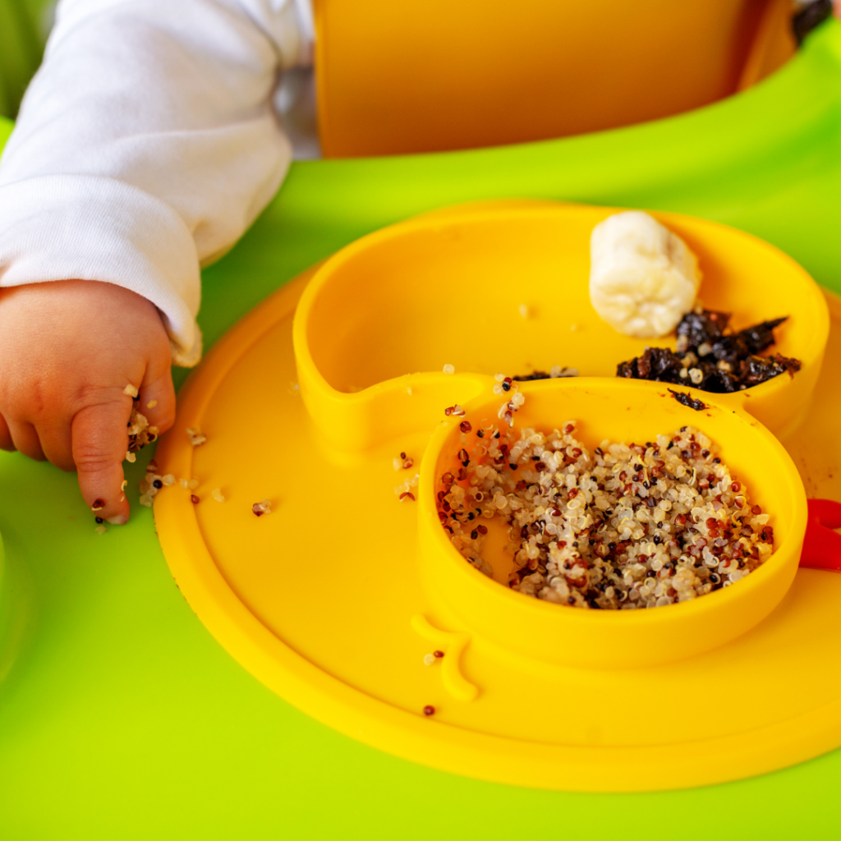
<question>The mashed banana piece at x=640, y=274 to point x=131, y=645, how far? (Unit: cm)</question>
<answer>16.4 centimetres</answer>
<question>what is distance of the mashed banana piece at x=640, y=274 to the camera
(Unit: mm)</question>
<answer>357 millimetres</answer>
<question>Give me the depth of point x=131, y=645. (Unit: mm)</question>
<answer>311 millimetres</answer>
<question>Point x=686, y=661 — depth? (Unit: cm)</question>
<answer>30.0 centimetres</answer>
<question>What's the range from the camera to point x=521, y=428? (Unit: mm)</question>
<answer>337 millimetres</answer>
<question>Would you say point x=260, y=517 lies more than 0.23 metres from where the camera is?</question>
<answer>yes</answer>
